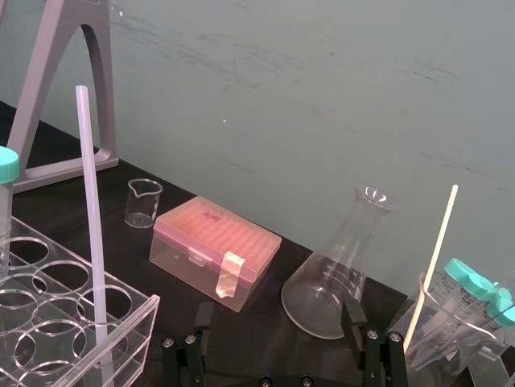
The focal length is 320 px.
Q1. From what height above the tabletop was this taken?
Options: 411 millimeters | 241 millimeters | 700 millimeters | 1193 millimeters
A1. 241 millimeters

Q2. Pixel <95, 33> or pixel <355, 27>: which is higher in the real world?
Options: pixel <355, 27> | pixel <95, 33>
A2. pixel <355, 27>

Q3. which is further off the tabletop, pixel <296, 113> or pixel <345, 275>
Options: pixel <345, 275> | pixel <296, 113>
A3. pixel <296, 113>

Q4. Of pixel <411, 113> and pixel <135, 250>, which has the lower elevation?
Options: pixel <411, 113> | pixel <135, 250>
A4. pixel <135, 250>

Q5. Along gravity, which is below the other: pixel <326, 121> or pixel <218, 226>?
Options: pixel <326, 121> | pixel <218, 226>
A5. pixel <218, 226>

